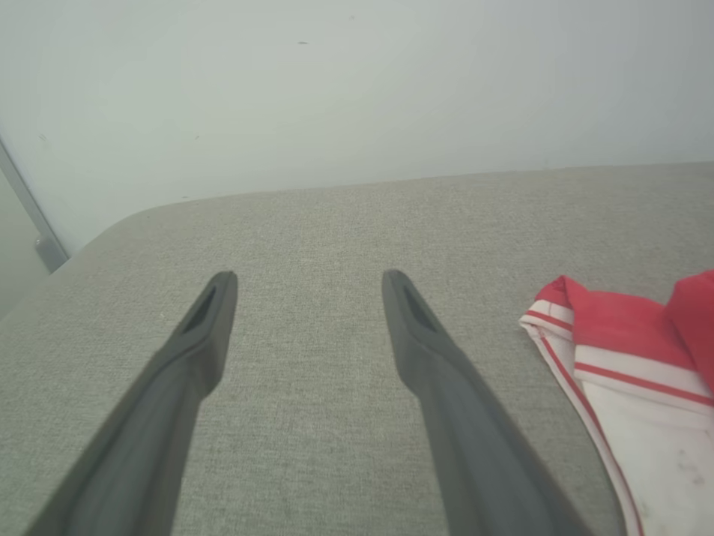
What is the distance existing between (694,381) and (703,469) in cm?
4.1

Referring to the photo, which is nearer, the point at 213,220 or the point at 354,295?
the point at 354,295

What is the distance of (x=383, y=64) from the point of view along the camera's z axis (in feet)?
1.766

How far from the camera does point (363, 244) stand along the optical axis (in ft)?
1.096

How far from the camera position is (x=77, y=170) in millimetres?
660

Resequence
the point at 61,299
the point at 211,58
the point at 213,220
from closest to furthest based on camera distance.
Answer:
the point at 61,299
the point at 213,220
the point at 211,58

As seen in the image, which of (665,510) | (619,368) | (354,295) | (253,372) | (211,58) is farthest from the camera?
(211,58)

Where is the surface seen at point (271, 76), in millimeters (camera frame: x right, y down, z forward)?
(-132, -300, 552)

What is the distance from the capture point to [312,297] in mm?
282

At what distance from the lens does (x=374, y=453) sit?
0.189 meters

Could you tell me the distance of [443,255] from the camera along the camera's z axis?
0.309 metres

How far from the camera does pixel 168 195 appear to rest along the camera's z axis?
0.686 m

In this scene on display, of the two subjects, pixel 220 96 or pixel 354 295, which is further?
pixel 220 96

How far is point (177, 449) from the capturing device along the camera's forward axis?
6.9cm

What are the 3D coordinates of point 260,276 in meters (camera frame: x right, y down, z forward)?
(-0.083, 0.007, 0.310)

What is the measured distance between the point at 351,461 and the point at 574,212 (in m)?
0.297

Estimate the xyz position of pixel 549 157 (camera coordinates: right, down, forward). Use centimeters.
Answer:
(31.2, -18.1, 61.5)

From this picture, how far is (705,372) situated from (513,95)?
492 mm

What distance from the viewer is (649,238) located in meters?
0.305

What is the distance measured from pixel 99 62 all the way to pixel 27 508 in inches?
25.17

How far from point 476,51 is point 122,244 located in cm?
54.0

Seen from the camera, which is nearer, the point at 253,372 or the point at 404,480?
the point at 404,480

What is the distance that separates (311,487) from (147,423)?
0.459 feet
